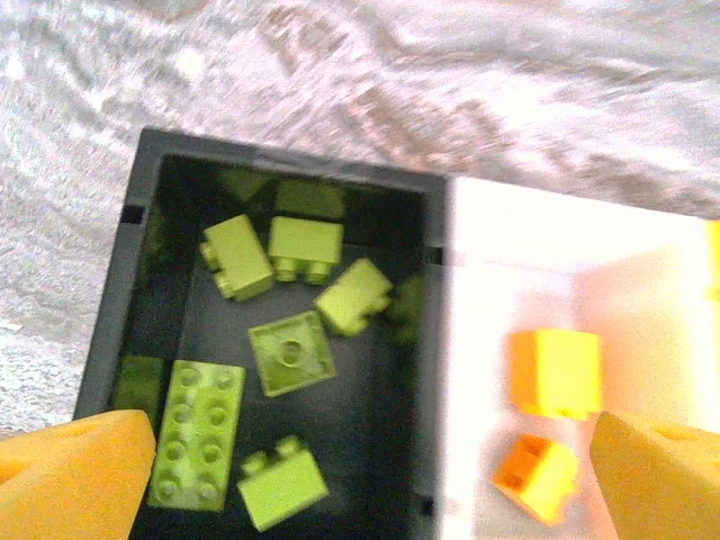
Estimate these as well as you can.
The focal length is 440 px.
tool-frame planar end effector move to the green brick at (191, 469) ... 3.1 inches left, then 3.7 inches down
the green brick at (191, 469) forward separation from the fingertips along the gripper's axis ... 2.7 inches
